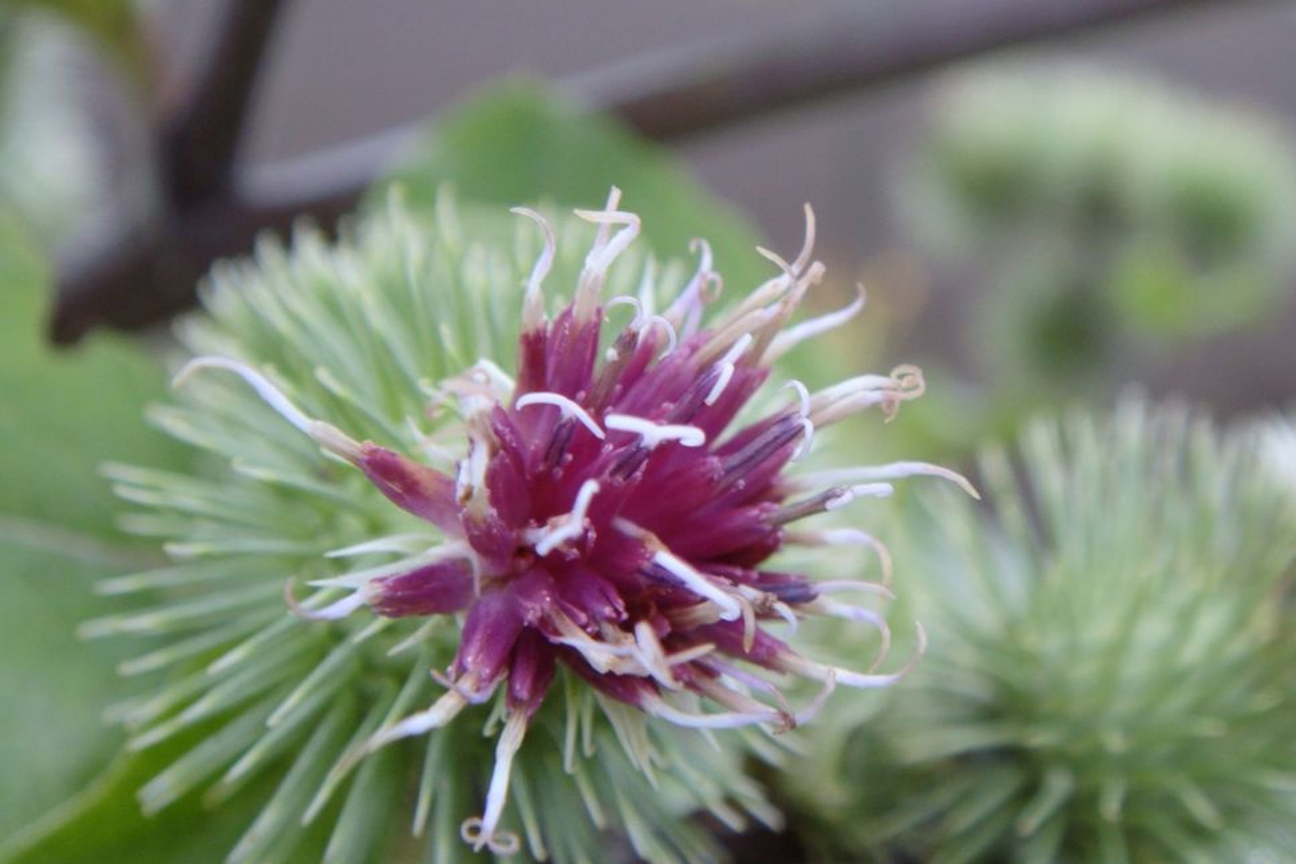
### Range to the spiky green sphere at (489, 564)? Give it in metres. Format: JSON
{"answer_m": 0.092}

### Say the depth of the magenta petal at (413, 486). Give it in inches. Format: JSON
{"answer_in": 3.6}

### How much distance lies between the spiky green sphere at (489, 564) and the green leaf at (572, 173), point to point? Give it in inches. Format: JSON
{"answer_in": 1.8}

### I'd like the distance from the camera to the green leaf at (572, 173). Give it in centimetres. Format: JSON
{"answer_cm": 13.4}

